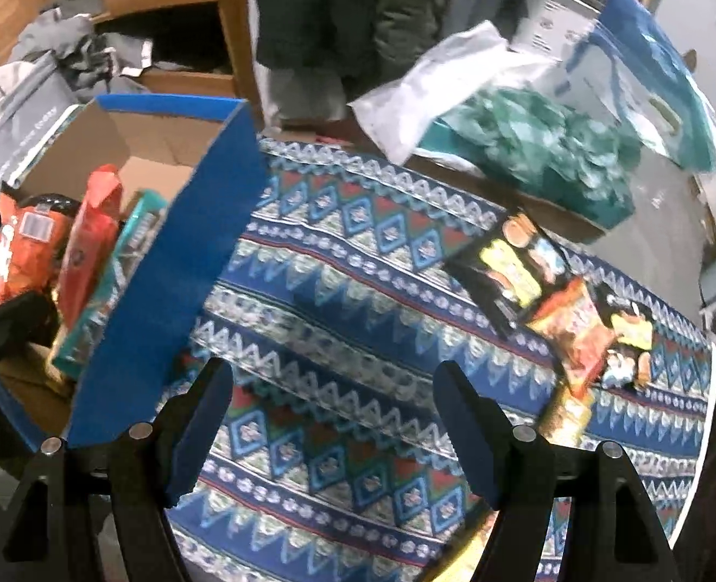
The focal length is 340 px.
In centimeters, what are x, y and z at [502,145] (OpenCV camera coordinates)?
(17.1, -16.6, 33.7)

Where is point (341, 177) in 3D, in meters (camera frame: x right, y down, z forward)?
(-0.015, -0.110, 0.311)

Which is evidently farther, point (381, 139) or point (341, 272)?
point (381, 139)

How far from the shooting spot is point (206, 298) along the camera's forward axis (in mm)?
277

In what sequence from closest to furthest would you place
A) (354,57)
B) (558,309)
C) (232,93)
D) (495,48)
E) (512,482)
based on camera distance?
(512,482) → (558,309) → (495,48) → (354,57) → (232,93)

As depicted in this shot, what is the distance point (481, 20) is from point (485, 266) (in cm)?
34.1

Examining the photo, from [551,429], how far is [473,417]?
216 mm

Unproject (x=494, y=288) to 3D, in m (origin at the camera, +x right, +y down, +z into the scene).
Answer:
(0.116, -0.001, 0.269)

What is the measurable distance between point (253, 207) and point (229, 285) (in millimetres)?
83

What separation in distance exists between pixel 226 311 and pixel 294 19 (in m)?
0.437

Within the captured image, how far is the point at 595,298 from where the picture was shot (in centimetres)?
29.0

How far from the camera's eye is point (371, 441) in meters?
0.246

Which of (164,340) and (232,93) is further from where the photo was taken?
(232,93)

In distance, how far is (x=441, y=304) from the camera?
0.290 metres

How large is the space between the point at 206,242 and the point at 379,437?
0.207 meters

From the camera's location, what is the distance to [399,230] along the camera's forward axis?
0.304 m

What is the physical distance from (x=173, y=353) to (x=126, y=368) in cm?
6.5

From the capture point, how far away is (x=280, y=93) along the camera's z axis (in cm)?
60.7

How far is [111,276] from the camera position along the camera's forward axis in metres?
0.200

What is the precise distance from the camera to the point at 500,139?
1.108 feet

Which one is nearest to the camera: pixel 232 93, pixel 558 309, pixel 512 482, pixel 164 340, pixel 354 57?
pixel 512 482

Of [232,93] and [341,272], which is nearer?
[341,272]

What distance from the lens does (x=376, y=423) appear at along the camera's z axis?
0.252 m
